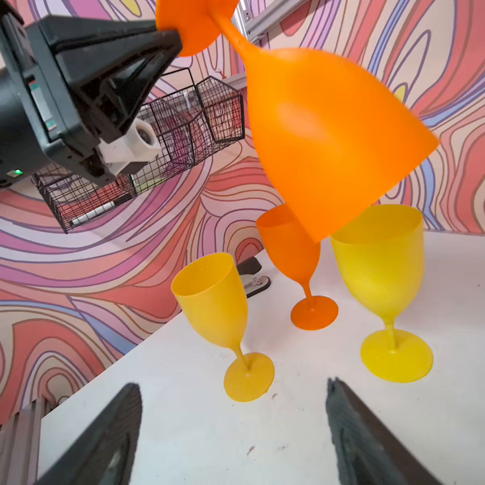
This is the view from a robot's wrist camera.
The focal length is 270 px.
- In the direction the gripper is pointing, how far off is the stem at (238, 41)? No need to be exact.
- Estimated 6 in.
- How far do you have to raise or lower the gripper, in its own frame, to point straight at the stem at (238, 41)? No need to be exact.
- Move the gripper 5 in up.
